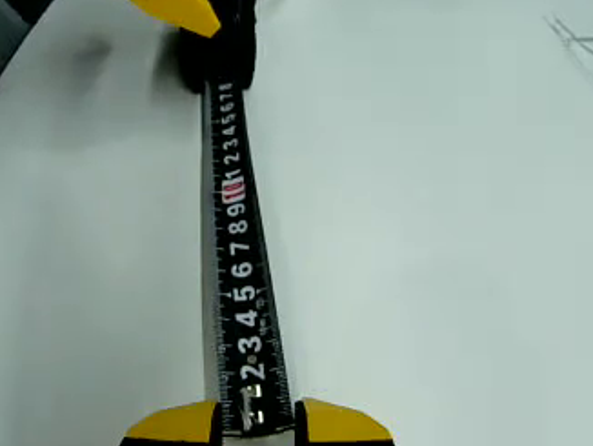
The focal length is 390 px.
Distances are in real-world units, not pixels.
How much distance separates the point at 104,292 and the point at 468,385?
16.5 cm

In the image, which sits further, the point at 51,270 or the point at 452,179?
the point at 452,179

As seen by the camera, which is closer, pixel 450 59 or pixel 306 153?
pixel 306 153

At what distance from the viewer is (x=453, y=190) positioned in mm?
197

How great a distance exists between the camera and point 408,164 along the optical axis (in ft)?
0.67

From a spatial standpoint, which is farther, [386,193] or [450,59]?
[450,59]

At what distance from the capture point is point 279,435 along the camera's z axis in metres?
0.13

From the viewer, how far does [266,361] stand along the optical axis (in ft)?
0.42

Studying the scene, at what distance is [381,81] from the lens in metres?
0.24

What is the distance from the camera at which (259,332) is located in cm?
13.7

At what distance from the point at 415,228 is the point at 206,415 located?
132mm

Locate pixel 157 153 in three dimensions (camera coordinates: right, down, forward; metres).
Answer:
(-0.074, -0.037, 0.193)

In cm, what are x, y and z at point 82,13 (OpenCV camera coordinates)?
(-19.3, -19.4, 27.7)

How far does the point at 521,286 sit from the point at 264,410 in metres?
0.14

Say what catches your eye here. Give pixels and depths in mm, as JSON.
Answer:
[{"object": "black tape measure case", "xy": [213, 48], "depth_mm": 200}]

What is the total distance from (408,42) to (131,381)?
0.934 feet

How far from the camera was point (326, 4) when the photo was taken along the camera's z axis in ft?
0.94

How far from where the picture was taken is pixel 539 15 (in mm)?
346
